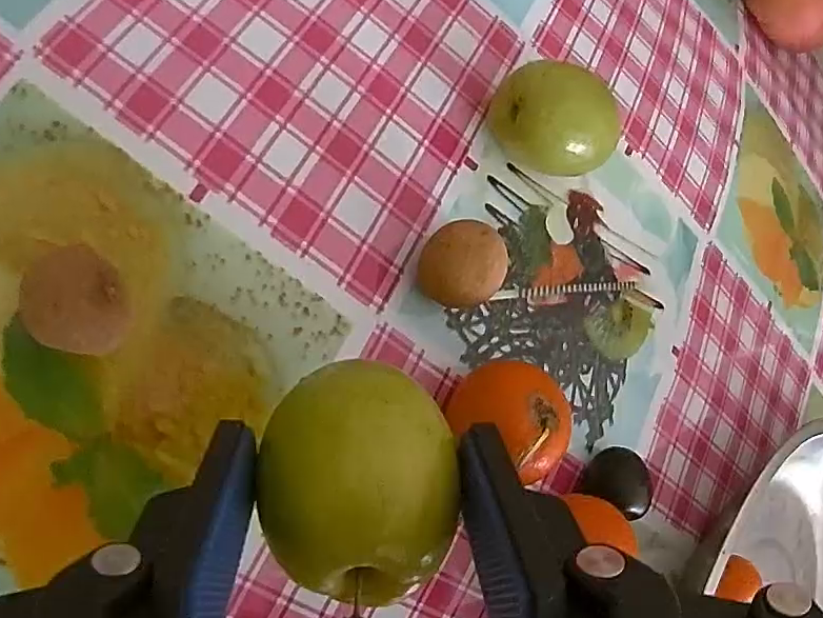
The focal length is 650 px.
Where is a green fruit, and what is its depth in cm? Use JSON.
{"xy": [358, 480], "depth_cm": 9.7}
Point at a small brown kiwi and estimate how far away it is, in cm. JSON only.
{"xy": [72, 304], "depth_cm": 13.1}
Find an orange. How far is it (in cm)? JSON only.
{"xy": [509, 394], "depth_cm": 17.0}
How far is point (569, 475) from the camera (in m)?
0.208
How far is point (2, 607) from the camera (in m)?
0.066
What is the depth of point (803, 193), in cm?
32.0
